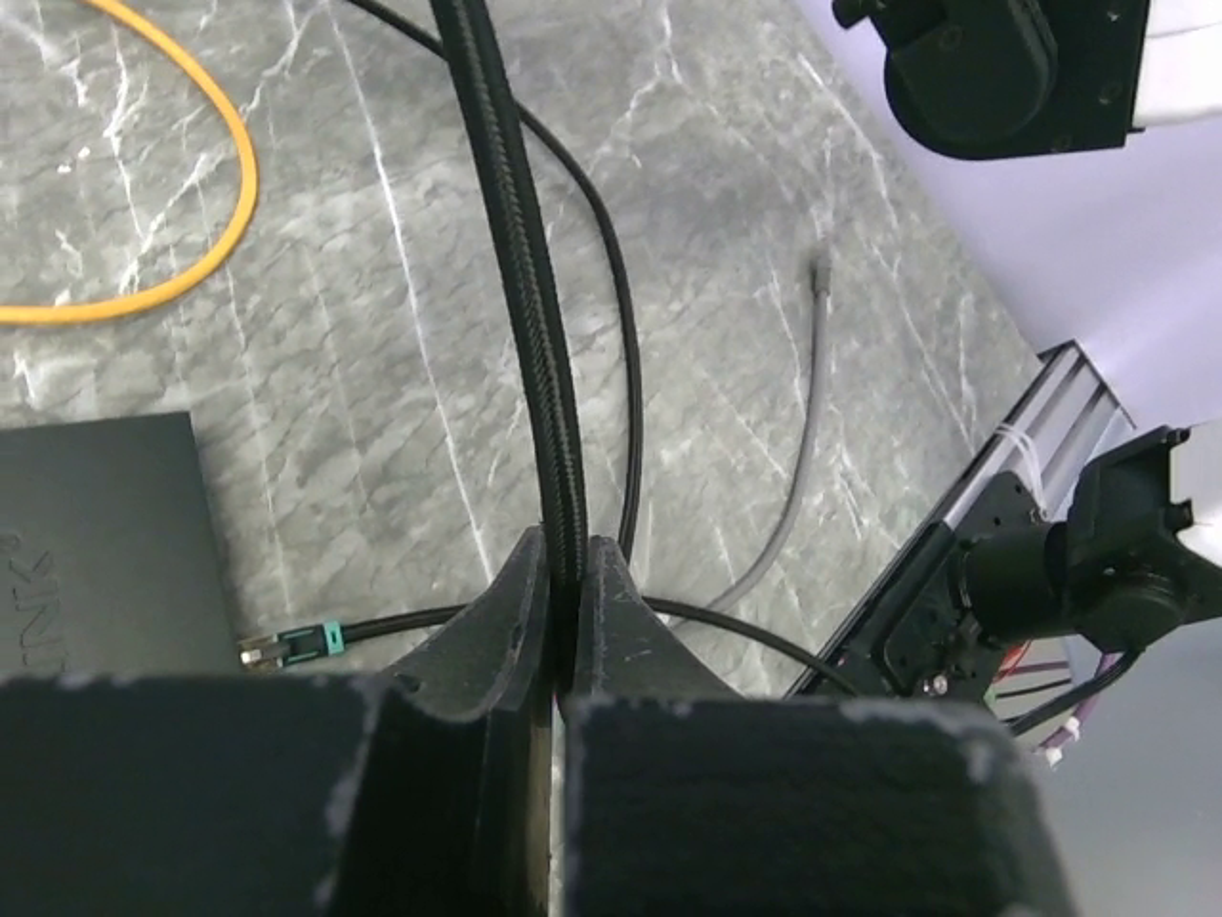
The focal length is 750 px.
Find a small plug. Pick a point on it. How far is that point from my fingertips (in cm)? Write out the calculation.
Where the fingertips would meet: pixel (578, 552), depth: about 14.9 cm
Small plug: pixel (291, 648), depth: about 25.4 cm
Forward = object depth - fingertip depth = 25.4 - 14.9 = 10.5 cm
Right of the fingertips: about -10.2 cm
Down from the fingertips: about 4.5 cm
Total distance = sqrt(forward^2 + right^2 + down^2) = sqrt(10.5^2 + (-10.2)^2 + 4.5^2) = 15.3 cm
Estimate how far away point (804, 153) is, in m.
0.525
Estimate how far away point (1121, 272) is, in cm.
57.3
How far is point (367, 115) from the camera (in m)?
0.358
